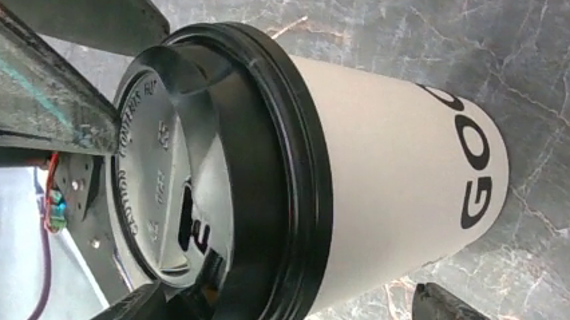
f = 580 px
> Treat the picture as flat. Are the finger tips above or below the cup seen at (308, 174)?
Below.
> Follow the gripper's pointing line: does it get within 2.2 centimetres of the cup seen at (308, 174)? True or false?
False.
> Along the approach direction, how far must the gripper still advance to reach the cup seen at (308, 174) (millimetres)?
7
